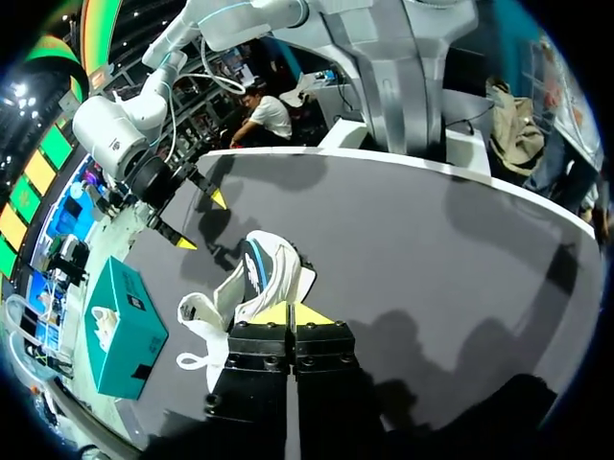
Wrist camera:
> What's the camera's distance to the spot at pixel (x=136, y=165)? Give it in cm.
22.1 centimeters
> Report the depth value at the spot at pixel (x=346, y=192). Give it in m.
0.420 meters
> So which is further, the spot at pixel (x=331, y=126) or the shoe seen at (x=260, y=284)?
the spot at pixel (x=331, y=126)
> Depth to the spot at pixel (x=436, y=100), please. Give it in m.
0.474 meters
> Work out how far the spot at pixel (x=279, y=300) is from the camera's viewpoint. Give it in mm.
264 millimeters
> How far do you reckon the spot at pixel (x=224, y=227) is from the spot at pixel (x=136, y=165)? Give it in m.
0.303 meters
